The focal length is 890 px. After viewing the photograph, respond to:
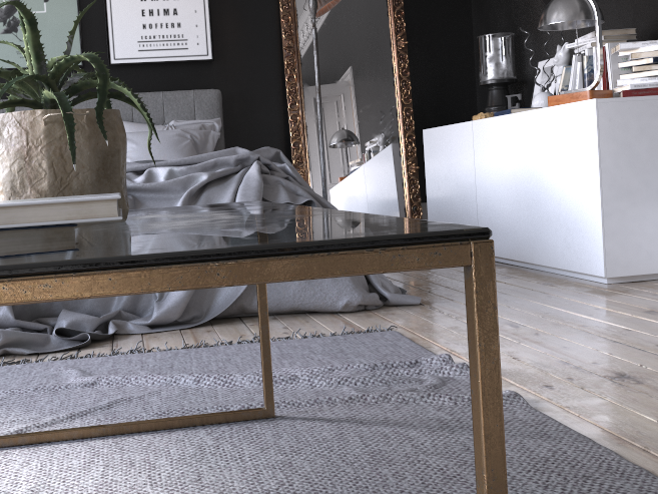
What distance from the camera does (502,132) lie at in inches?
206

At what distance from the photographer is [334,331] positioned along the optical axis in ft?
11.5

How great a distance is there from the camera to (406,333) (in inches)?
134

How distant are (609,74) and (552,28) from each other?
386 mm

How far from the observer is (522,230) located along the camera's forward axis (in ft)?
16.7

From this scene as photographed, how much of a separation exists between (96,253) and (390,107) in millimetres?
6196

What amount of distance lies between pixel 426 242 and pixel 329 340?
2.48 metres

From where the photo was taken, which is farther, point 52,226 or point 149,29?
point 149,29

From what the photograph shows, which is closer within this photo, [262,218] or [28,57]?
[262,218]

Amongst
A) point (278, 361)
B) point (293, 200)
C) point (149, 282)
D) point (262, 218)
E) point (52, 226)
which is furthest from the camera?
point (293, 200)

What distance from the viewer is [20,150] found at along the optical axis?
139 centimetres

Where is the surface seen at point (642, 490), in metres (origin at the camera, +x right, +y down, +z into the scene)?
(0.57, 0.45, 1.70)

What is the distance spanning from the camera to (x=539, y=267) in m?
5.05

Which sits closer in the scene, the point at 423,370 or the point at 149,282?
the point at 149,282

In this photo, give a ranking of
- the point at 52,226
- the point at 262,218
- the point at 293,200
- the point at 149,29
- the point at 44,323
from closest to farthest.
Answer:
the point at 52,226 < the point at 262,218 < the point at 44,323 < the point at 293,200 < the point at 149,29

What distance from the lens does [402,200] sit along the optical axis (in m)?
6.91

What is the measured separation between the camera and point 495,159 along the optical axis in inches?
211

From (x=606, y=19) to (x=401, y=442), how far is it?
396 cm

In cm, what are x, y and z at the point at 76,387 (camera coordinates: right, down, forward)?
(-78, 44, 273)

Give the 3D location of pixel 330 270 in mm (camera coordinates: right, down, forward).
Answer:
(1, 21, 832)

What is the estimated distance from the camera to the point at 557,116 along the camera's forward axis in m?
4.58

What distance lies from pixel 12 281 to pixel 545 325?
2871 mm

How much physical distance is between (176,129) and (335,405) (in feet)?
13.3
